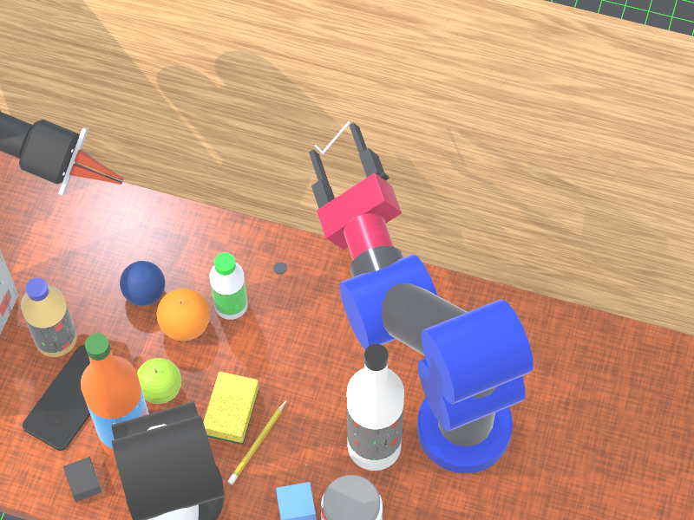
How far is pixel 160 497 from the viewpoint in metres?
1.887

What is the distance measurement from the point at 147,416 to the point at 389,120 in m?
0.725

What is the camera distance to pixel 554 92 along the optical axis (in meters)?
2.362

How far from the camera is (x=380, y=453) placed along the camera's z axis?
2.199m

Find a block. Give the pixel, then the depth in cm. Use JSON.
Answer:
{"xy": [82, 479], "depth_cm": 222.3}

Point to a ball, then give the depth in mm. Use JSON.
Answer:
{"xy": [142, 282], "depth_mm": 2329}

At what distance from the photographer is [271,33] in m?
2.456

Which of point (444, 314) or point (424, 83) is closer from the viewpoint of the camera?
point (444, 314)

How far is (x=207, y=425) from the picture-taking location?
88.67 inches

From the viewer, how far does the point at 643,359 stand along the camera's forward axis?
233.4 centimetres

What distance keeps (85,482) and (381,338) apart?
1.502ft

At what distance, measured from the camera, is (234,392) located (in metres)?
2.277

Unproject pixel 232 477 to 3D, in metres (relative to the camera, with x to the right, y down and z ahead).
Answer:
(-0.161, 0.304, 2.241)

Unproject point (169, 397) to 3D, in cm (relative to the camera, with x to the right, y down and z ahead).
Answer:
(-25.2, 19.5, 227.3)

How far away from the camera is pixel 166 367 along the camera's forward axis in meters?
2.270

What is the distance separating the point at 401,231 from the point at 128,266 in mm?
662

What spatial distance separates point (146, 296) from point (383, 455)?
1.395ft

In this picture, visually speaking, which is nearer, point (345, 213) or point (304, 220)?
point (345, 213)
